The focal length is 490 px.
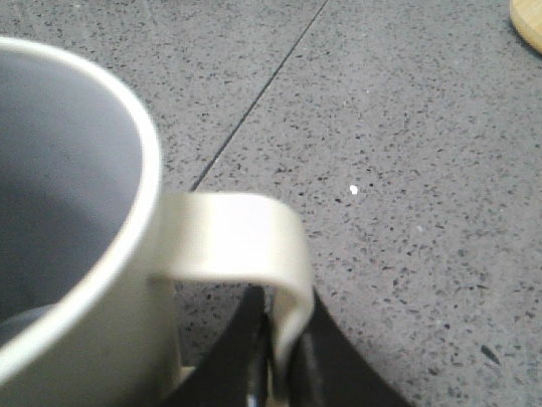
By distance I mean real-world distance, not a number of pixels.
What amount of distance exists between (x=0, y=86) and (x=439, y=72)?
21.9 cm

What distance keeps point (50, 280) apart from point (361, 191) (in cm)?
11.9

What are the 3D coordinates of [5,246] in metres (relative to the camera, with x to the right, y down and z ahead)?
(-0.070, 0.011, 0.133)

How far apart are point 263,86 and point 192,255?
187 mm

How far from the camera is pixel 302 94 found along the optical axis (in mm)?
250

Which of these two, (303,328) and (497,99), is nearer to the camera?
(303,328)

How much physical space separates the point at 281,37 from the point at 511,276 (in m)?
0.186

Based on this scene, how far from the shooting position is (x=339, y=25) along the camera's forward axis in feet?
0.979

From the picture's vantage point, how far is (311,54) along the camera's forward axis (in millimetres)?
276

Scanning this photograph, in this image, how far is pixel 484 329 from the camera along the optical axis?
0.525 feet

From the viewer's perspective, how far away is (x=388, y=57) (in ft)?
0.892

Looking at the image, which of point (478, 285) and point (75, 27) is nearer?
point (478, 285)

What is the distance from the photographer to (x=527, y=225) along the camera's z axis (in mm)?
188

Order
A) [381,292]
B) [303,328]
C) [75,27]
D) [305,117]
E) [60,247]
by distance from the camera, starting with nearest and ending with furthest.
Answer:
[303,328] < [60,247] < [381,292] < [305,117] < [75,27]

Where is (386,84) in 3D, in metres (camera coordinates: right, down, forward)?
(0.060, -0.061, 0.254)

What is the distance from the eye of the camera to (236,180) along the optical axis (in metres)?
0.209

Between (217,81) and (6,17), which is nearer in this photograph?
(217,81)

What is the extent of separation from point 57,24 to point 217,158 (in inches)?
6.49

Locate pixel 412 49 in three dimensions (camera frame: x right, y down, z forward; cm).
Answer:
(8.0, -8.7, 27.7)

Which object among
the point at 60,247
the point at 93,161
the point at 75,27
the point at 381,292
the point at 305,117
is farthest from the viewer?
the point at 75,27

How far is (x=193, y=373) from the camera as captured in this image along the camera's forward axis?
0.254ft

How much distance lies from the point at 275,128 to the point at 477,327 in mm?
122

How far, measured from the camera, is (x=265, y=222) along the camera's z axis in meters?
0.088
